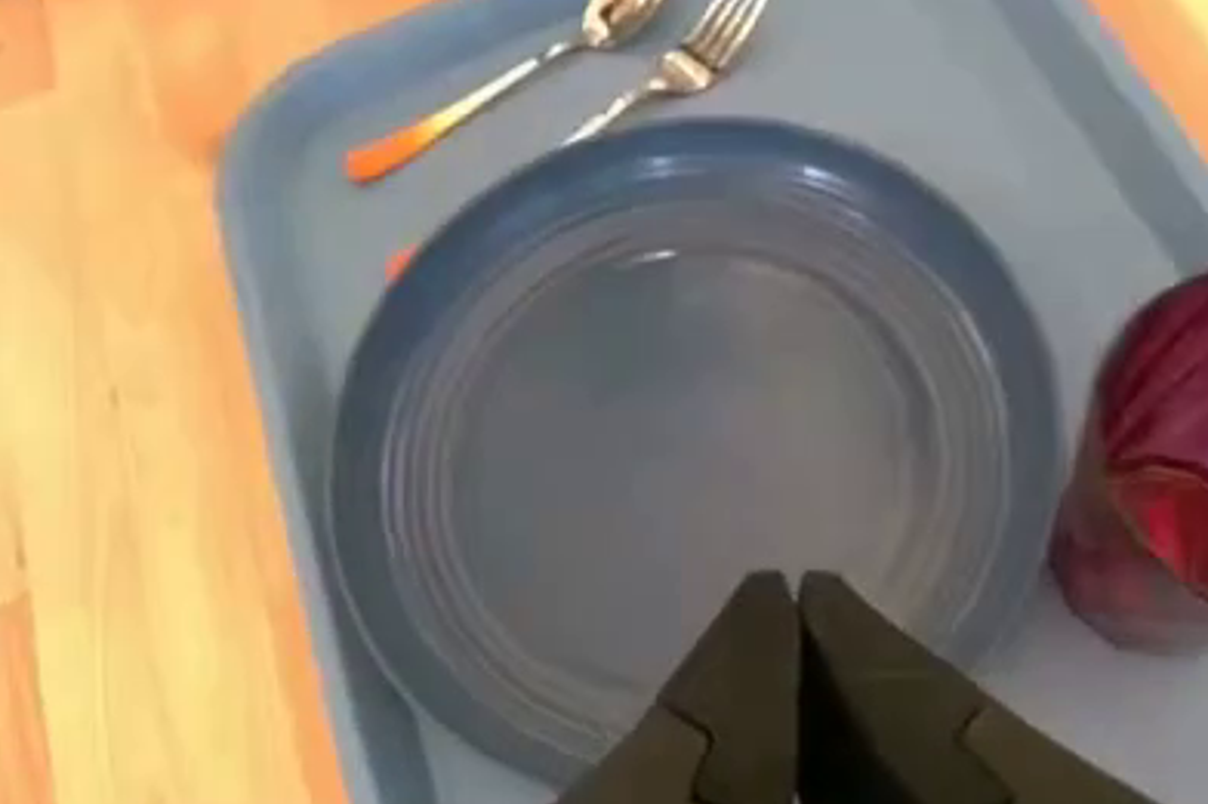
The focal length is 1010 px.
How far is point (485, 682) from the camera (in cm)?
31.5
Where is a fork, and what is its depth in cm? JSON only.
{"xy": [691, 69], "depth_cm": 42.6}
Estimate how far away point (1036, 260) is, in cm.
37.0
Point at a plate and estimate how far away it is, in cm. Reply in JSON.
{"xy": [697, 377], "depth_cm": 36.8}
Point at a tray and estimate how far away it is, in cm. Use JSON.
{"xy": [938, 53], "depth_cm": 41.2}
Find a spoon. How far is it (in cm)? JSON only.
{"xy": [624, 4], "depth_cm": 42.6}
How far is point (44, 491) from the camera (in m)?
0.402
